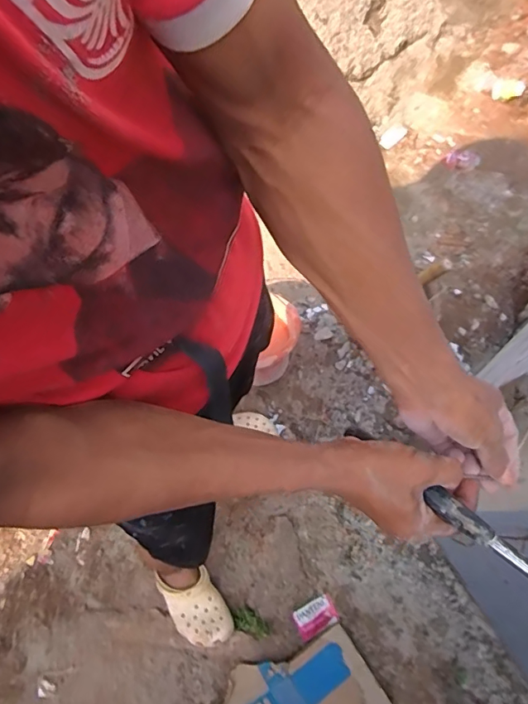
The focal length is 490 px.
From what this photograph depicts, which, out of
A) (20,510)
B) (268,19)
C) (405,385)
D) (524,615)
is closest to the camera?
(268,19)

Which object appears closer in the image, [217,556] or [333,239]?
[333,239]

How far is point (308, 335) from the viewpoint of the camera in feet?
4.502

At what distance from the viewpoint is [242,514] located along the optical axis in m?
1.144

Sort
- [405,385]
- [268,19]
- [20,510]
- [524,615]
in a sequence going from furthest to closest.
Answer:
[524,615]
[405,385]
[20,510]
[268,19]

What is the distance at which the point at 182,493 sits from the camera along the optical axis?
35.9 centimetres

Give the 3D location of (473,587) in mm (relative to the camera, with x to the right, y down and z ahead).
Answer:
(465, 522, 1075)

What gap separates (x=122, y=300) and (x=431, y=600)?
41.97 inches

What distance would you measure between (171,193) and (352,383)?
1053 mm

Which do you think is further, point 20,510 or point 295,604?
point 295,604

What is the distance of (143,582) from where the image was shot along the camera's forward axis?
3.591 feet

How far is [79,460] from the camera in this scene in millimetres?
327

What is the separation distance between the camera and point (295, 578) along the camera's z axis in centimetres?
108.0

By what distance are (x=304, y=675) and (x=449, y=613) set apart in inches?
13.67

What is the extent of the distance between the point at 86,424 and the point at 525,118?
6.031ft

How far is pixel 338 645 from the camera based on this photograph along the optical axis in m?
1.017

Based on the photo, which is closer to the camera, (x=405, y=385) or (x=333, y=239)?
(x=333, y=239)

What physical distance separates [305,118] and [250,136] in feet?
0.108

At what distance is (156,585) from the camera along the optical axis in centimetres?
107.8

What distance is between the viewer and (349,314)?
35.5cm

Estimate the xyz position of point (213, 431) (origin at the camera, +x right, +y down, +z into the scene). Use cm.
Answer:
(-4.1, 6.3, 38.7)

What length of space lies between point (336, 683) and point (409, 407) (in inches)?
34.47

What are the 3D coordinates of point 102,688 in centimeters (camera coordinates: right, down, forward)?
(-34.5, 71.8, 103.5)
